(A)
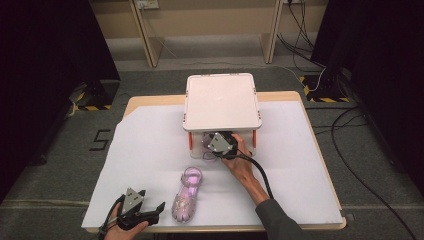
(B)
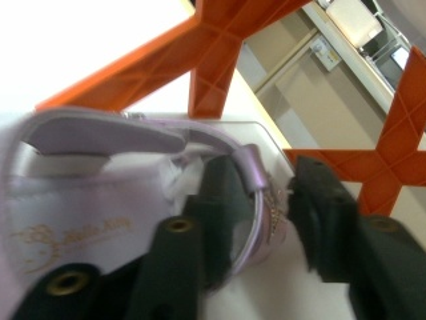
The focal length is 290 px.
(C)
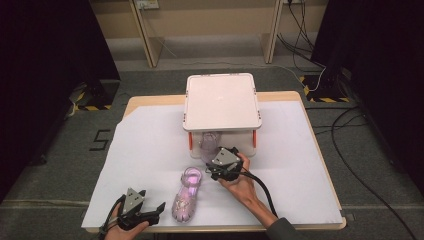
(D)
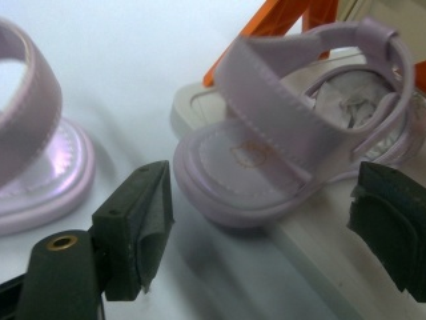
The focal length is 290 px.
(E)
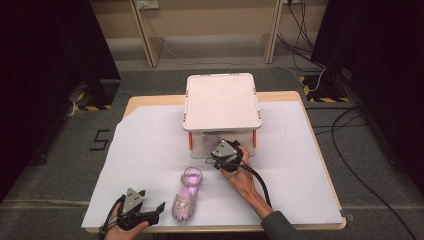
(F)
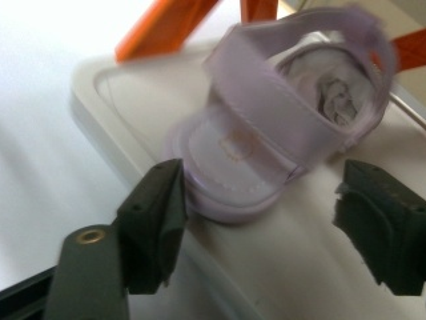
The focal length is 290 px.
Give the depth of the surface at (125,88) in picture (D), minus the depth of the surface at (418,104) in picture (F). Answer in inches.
-43.6
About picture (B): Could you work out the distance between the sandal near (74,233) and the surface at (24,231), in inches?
0.6
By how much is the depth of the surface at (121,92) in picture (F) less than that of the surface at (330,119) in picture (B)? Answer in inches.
51.6
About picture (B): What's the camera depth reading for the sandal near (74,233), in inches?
4.2
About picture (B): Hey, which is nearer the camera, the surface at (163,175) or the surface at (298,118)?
surface at (163,175)
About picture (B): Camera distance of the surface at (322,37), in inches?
56.0
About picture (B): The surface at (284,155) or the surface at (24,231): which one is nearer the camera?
surface at (24,231)
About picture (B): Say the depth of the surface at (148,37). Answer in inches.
11.2
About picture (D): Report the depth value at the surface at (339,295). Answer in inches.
4.6
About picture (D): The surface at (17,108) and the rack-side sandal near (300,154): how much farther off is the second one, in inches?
1.1
